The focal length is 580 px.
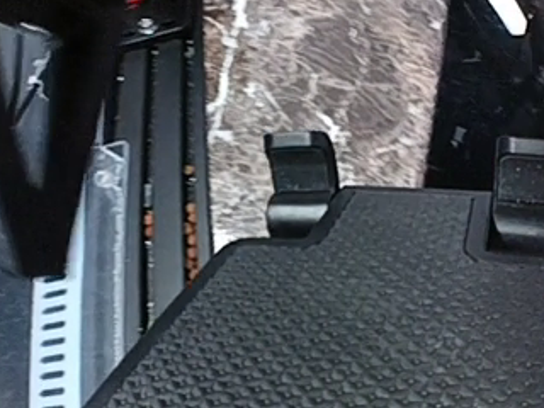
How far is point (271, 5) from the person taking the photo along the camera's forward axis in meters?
0.448

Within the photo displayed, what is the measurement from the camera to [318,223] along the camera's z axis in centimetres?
11.8

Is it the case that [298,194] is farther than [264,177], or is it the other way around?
[264,177]

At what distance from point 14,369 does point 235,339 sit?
310 mm

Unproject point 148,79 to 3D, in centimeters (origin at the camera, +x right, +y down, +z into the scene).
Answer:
(-9.5, -9.6, 43.7)

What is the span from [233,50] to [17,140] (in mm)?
348

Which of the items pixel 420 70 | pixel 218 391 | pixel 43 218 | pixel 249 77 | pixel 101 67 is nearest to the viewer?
pixel 218 391

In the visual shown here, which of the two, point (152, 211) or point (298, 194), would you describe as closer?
point (298, 194)

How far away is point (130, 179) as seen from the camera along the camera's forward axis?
1.279 feet

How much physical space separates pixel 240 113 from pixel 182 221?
0.087 meters

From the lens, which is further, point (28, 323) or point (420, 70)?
point (420, 70)

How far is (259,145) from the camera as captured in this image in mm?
381

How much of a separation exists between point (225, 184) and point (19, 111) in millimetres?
208

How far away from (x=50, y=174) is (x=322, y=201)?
0.197 ft

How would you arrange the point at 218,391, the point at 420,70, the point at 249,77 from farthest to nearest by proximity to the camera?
the point at 249,77, the point at 420,70, the point at 218,391

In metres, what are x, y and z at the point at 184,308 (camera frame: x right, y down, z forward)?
(-0.015, 0.018, 0.097)

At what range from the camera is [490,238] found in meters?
0.109

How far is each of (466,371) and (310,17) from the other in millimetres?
393

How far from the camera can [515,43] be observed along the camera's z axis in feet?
0.805

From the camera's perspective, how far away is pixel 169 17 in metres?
0.455

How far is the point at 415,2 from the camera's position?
0.416 meters

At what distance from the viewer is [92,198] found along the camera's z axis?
38.9 cm

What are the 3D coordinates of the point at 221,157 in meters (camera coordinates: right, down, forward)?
(-0.033, -0.031, 0.383)
